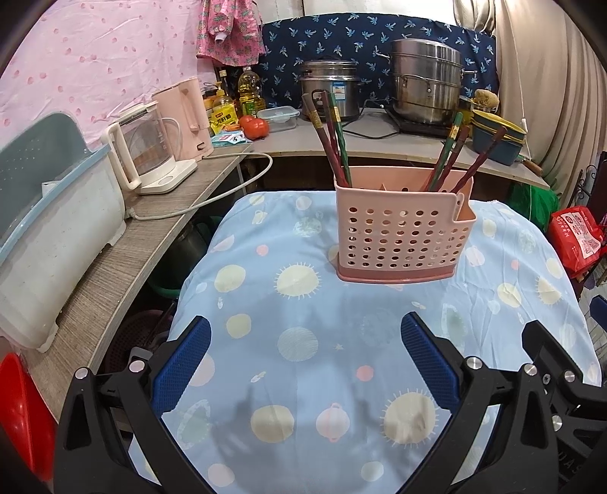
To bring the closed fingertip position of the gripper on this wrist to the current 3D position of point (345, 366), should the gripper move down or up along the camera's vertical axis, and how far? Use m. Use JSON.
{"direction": "down", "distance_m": 0.101}

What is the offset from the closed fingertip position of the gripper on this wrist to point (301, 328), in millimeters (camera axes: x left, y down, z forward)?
(3, 67, 148)

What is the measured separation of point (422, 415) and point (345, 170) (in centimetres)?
29.9

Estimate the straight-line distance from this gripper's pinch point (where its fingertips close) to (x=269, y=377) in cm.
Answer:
15.9

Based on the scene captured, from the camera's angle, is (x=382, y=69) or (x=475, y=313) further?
(x=382, y=69)

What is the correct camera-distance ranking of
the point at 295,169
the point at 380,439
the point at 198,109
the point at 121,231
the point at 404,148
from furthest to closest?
the point at 295,169, the point at 404,148, the point at 198,109, the point at 121,231, the point at 380,439

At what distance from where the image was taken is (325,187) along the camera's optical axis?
831mm

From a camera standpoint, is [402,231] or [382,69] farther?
[382,69]

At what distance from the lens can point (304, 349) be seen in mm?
259

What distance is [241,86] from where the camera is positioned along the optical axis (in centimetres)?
78.8

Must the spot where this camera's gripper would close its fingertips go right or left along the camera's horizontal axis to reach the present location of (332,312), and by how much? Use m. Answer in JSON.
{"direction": "right", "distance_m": 0.037}

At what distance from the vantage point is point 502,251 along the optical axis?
30.9 cm

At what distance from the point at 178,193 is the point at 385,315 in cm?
47.6

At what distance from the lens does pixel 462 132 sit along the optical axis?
0.682 ft

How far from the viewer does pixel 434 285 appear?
30.0 centimetres

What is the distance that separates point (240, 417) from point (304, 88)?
0.991 m

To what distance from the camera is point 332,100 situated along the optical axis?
23.8cm

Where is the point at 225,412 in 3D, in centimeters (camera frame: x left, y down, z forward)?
(8.7, 18.5, 20.2)

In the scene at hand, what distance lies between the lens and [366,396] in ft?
0.683

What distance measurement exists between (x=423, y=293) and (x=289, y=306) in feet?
0.610

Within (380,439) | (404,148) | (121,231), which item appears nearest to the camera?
(380,439)

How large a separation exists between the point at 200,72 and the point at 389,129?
0.878 metres

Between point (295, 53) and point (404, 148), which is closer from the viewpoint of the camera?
point (404, 148)

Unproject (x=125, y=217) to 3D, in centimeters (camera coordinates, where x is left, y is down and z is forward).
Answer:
(38.9, -6.3, 39.6)

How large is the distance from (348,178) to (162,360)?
0.866ft

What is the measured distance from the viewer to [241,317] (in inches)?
11.70

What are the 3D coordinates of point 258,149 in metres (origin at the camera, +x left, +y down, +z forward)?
(0.141, -0.297, 0.665)
